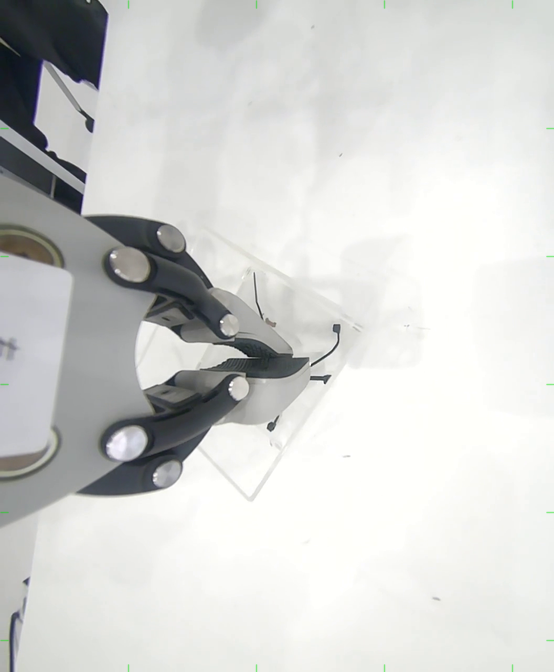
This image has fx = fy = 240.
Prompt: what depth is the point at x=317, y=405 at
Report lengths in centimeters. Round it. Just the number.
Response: 13

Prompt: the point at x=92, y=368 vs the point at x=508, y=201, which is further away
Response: point at x=508, y=201

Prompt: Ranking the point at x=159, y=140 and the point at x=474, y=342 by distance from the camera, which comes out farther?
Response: point at x=159, y=140

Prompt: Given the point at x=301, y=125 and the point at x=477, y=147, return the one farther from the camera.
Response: point at x=301, y=125

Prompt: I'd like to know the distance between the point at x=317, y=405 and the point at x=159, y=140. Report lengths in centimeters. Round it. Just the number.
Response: 22

